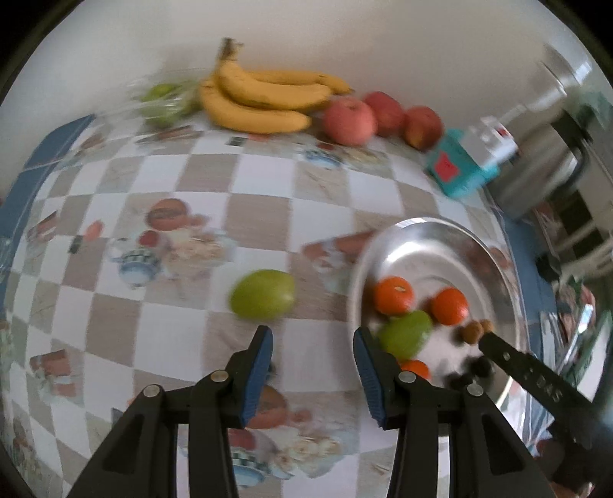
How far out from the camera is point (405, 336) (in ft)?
0.564

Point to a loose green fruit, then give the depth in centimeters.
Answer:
[262,294], 16.2 centimeters

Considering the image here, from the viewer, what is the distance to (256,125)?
0.252 meters

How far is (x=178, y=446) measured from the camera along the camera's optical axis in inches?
5.03

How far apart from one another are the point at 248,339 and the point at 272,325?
0.022 metres

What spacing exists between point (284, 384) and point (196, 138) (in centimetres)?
30.6

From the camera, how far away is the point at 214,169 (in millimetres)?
232

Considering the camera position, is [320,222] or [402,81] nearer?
[320,222]

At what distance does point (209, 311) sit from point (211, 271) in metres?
0.036

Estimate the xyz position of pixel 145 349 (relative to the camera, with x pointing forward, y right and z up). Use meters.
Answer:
(0.154, -0.140, -0.067)

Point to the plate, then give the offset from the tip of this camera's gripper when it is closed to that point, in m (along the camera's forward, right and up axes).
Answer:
(433, 237), offset (0.107, 0.138, 0.071)

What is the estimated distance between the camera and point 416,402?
6.2 cm

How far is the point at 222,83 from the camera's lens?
22.1 centimetres

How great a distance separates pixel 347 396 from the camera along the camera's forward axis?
17.4 cm

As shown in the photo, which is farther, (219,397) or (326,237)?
(326,237)

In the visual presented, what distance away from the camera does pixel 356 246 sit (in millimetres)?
228

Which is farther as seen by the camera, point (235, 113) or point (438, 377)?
point (235, 113)

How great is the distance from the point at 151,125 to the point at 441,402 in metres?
0.442

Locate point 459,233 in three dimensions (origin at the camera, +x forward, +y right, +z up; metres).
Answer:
(0.232, 0.172, 0.042)
